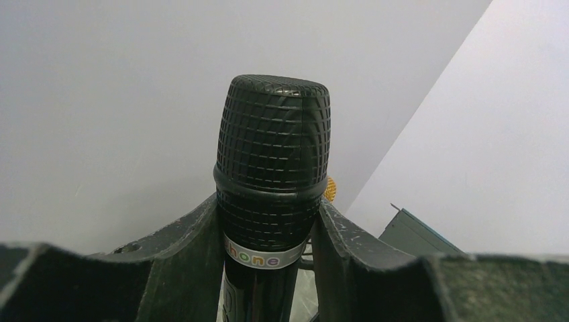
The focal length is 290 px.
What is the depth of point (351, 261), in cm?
6.6
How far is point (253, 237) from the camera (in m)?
0.11
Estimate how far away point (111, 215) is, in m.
0.28
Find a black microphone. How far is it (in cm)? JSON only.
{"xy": [273, 145], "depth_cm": 9.7}
